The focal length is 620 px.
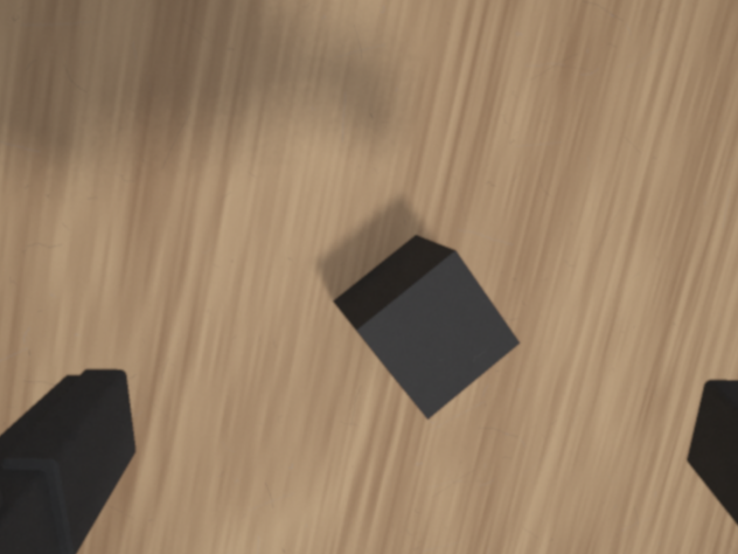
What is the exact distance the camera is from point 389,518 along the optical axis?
27.6 centimetres

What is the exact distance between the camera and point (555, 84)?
0.26m

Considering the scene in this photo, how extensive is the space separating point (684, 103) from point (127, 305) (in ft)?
0.82

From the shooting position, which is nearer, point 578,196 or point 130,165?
point 130,165

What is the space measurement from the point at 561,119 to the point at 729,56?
86 millimetres

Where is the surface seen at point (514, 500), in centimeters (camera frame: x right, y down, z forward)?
(6.9, 10.6, 29.1)

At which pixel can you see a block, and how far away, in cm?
(427,321), 21.4 cm

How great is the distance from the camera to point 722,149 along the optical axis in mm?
282

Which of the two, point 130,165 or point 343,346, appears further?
point 343,346

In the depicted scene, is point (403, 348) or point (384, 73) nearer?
point (403, 348)

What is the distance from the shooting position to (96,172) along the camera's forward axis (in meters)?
0.22

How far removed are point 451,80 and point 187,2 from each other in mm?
102

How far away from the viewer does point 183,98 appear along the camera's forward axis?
22.2 cm

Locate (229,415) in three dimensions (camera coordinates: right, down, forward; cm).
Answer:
(-5.6, 5.6, 24.9)

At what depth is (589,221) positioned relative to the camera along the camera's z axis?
0.27 metres

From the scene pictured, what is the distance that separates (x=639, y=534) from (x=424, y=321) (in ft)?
0.63

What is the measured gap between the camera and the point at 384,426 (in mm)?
267

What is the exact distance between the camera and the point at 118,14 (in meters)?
0.21
